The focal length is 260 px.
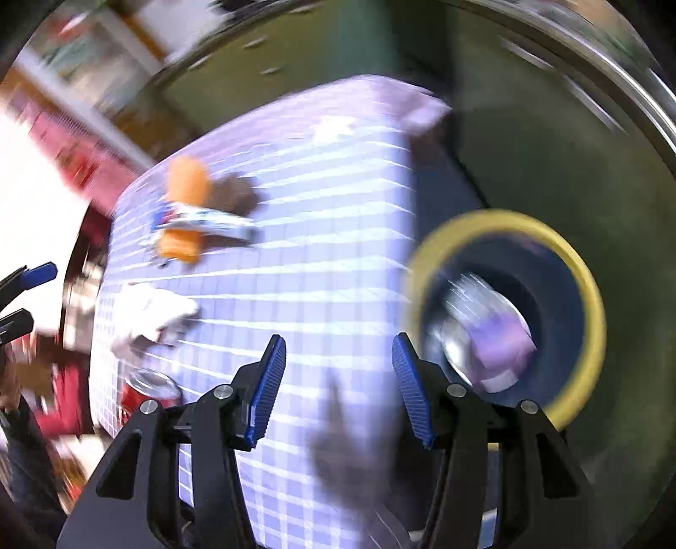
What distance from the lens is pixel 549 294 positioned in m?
0.24

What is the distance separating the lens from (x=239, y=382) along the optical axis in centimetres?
8.5

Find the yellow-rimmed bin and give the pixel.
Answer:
(560, 310)

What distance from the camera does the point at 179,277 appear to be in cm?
30.4

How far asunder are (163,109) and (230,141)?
53.58 inches

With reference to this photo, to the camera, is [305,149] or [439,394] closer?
[439,394]

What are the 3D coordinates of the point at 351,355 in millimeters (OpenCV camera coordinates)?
(13, 61, 202)

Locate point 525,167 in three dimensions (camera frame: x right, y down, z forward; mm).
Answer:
(531, -312, 534)

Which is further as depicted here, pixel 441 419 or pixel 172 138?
pixel 172 138

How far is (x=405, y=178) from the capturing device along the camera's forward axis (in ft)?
0.81

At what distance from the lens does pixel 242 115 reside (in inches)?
53.95

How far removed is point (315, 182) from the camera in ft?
0.89

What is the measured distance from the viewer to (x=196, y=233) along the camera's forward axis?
0.28 m

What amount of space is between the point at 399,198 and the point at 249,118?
28.0 cm

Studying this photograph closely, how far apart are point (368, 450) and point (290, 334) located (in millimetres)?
120

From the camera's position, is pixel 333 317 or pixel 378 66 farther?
pixel 378 66

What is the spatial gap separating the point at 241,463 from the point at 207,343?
0.13 meters

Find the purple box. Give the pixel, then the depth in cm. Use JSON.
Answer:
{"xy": [500, 344], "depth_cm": 26.3}

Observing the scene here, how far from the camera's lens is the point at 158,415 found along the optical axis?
5.8cm
